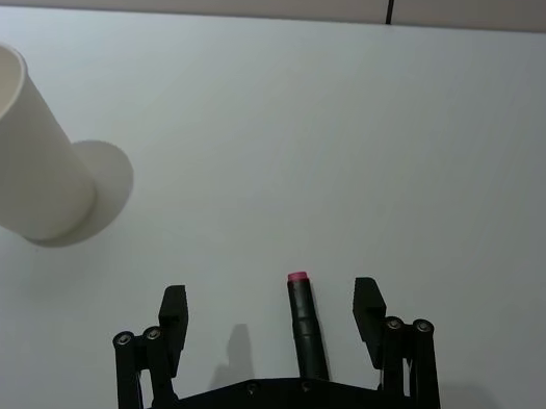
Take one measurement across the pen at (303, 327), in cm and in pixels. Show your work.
Real size ≈ 1.6 cm
Endpoints: (292, 330), (319, 325)
Size in the image = sqrt((319 - 292)^2 + (330 - 325)^2) = 27 px
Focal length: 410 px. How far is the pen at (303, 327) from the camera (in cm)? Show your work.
Depth = focal length * real size / size in the image = 410 * 1.6 / 27 = 24.3 cm
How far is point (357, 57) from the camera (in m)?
0.377
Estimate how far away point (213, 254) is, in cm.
28.5
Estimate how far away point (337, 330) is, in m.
0.253
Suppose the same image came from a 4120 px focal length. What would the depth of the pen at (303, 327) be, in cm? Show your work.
Depth = focal length * real size / size in the image = 4120 * 1.6 / 27 = 244.1 cm
